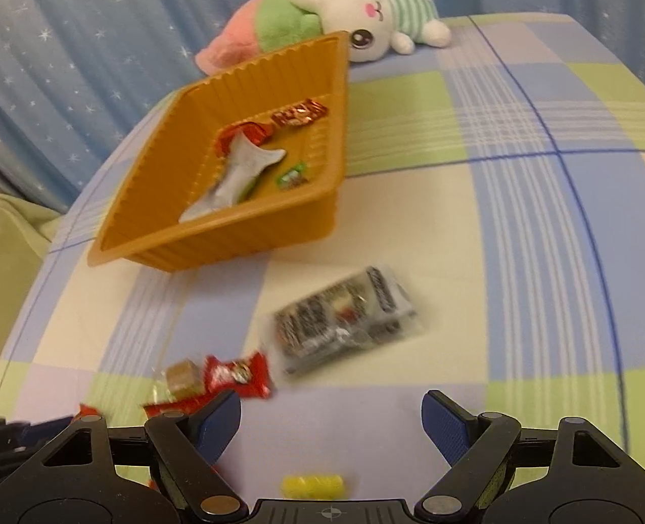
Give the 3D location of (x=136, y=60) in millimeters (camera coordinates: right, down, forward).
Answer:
(-426, -478, 712)

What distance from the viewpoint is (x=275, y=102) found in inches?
16.19

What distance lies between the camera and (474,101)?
0.314m

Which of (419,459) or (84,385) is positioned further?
(84,385)

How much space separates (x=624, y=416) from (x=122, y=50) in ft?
3.287

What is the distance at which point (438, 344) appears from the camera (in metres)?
0.189

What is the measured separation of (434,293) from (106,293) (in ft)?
1.006

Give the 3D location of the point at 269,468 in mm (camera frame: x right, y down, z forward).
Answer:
(-29, 108, 177)

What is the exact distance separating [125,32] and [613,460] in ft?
3.139

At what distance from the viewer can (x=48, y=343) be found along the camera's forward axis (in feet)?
1.084

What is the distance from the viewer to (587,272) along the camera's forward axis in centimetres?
17.9

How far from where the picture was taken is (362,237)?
25.5 cm

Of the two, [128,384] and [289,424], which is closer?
[289,424]

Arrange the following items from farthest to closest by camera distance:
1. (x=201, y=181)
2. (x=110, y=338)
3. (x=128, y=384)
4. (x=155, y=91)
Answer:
(x=155, y=91), (x=201, y=181), (x=110, y=338), (x=128, y=384)

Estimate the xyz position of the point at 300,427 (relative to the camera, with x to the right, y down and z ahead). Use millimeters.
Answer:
(-12, 87, 186)

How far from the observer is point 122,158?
55.7 centimetres

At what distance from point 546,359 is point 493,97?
0.853 feet

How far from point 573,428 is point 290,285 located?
19.9cm

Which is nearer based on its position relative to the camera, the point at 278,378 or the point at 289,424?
the point at 289,424

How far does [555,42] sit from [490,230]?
0.358 metres

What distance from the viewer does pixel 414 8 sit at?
398 millimetres

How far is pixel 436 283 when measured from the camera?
0.697 ft

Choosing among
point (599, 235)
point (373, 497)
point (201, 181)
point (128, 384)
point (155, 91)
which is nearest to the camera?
point (373, 497)
